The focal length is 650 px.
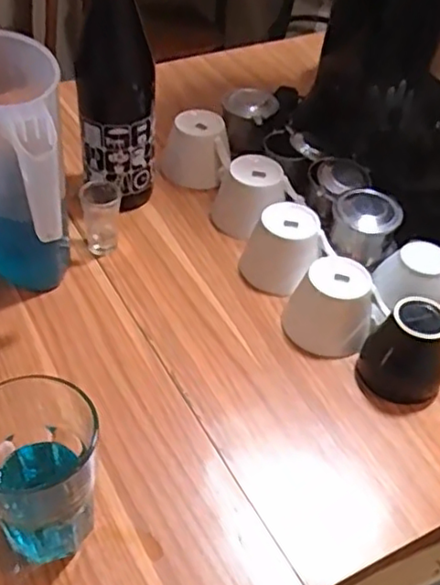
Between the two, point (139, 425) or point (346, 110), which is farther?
point (346, 110)

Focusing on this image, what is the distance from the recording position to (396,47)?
807 mm

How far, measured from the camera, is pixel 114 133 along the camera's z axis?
69.8 centimetres

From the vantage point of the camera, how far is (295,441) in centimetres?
55.7

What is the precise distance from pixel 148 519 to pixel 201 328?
8.19 inches

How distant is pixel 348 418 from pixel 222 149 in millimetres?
374

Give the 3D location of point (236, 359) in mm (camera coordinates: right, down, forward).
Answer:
(16, 65, 617)

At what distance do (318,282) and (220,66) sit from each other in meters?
0.569

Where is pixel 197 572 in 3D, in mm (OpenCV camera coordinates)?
(-17, 210, 468)

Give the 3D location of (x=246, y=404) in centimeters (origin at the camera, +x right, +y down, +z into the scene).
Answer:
(2.4, 10.2, 58.1)

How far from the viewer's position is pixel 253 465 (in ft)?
1.761

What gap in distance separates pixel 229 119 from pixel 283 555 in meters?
0.564

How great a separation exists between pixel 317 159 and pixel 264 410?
34.1cm

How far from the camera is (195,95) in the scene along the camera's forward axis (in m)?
1.064

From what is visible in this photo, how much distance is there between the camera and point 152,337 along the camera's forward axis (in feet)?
2.059

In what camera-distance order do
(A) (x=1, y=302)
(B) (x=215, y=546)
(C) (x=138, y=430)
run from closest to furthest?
(B) (x=215, y=546)
(C) (x=138, y=430)
(A) (x=1, y=302)

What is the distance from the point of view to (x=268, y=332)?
25.48 inches

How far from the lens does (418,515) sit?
1.678ft

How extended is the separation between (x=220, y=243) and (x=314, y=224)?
0.384ft

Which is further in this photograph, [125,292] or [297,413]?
[125,292]

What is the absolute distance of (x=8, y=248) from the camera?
647 mm

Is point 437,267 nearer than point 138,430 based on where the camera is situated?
No

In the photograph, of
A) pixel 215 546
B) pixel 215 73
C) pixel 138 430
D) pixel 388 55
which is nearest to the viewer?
pixel 215 546
